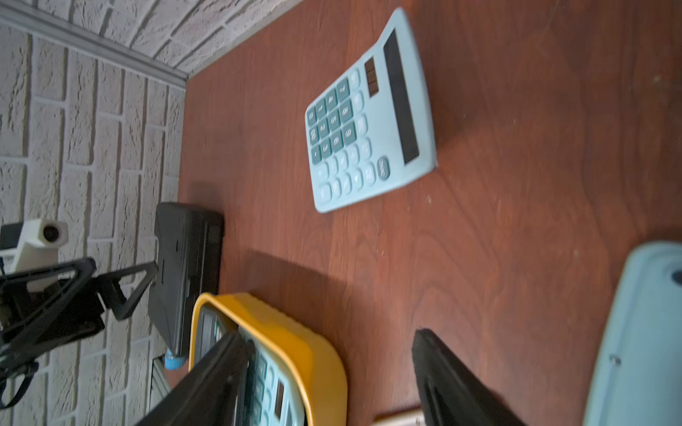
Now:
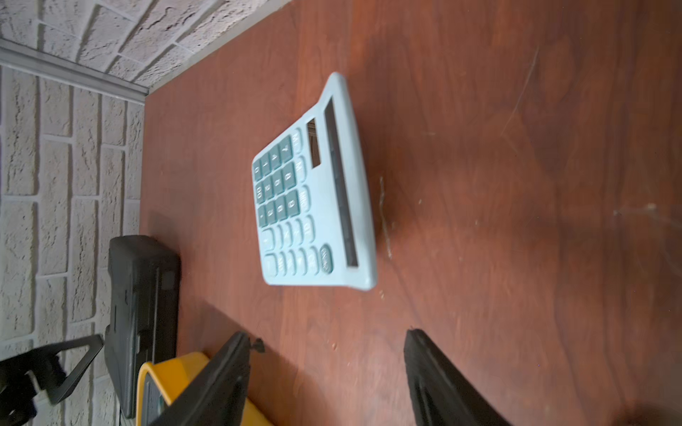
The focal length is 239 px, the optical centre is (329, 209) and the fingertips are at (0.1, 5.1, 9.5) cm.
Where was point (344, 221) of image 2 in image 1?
[402, 129]
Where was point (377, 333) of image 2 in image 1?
[424, 232]
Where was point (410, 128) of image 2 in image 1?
[455, 58]
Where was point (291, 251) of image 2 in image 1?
[347, 173]
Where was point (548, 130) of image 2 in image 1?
[575, 37]
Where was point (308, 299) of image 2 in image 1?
[357, 220]
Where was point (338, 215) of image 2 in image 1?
[397, 125]
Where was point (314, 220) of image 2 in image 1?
[371, 140]
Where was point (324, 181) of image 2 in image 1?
[382, 104]
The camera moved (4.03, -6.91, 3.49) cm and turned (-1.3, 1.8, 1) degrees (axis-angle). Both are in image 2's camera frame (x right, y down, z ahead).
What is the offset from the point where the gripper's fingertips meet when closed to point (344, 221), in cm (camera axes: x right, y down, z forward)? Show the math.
Match in image 1: (402, 129)
Lens distortion: small, but non-square pixels can throw off triangulation
Depth ≈ 14.7 cm
Right of the camera = (x − centre x) × depth ÷ focal length = (344 − 329) × 14.7 ÷ 239 = 0.9 cm
Down from the camera = (y − centre y) × depth ÷ focal length = (221 − 209) × 14.7 ÷ 239 = 0.7 cm
From the fingertips = (right, down, depth) − fingertips = (0.9, 0.7, 14.7) − (0.1, 5.1, 9.5) = (0.8, -4.4, 5.2) cm
If I closed now, would that point be between the fingertips? no
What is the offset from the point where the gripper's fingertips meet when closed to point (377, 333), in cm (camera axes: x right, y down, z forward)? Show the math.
Match in image 1: (424, 232)
Lens distortion: small
With the camera's turn undone = (424, 232) rotated by (1.3, -1.8, -1) degrees = (416, 225)
Shift in y = 225 − 333 = -108 px
Pixels from centre = 225 − 209 = 16 px
Depth = (focal length × move down − pixels from centre × move ahead) ÷ shift = (239 × (-6.91) − 16 × 3.49) ÷ (-108) = (-1651.49 − 55.84) ÷ (-108) = -1707.33 ÷ (-108) = 15.8 cm
Right of the camera ≈ 3.2 cm
Down from the camera ≈ 7.7 cm
From the fingertips = (right, down, depth) − fingertips = (3.2, 7.7, 15.8) − (0.1, 5.1, 9.5) = (3.1, 2.6, 6.3) cm
If I closed now, would that point be between the fingertips? no
